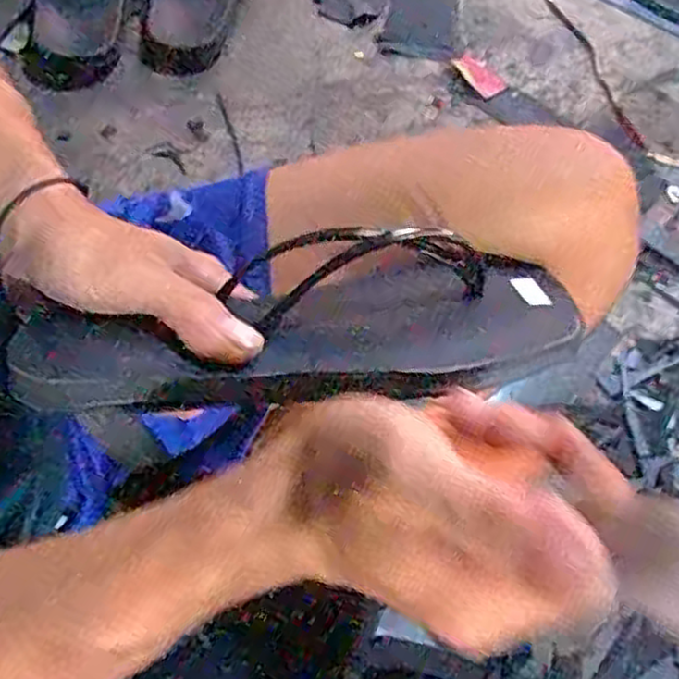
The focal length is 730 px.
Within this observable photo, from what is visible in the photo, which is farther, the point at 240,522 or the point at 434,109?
the point at 434,109

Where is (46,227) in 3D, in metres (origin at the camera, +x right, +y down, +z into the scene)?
(-0.121, -0.048, 0.318)

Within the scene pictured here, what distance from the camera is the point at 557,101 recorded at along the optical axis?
0.727 m

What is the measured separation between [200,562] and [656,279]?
558mm

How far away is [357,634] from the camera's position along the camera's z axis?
0.515 metres

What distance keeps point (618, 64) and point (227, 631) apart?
672 millimetres

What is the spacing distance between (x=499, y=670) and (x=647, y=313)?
0.329 m

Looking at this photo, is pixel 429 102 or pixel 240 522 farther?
pixel 429 102

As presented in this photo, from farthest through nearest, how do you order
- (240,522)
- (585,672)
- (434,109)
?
(434,109)
(585,672)
(240,522)

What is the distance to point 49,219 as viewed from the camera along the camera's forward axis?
0.318 meters

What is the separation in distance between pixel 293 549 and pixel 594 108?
65.9cm

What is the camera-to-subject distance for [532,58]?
74.6cm

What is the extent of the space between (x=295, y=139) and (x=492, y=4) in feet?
0.948

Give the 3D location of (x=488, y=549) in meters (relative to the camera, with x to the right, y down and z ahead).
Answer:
(0.039, 0.053, 0.190)

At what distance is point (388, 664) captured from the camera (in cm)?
51.2

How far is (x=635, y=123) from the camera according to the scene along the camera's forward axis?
743mm

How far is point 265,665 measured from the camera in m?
0.491

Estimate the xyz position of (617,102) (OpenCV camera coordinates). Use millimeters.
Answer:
(300, -256, 748)

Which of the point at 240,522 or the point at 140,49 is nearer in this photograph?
the point at 240,522

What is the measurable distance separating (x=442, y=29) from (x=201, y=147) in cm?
29.2

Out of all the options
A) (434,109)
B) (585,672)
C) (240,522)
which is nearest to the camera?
(240,522)

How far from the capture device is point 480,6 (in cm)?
77.4

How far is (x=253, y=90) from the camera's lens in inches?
28.16
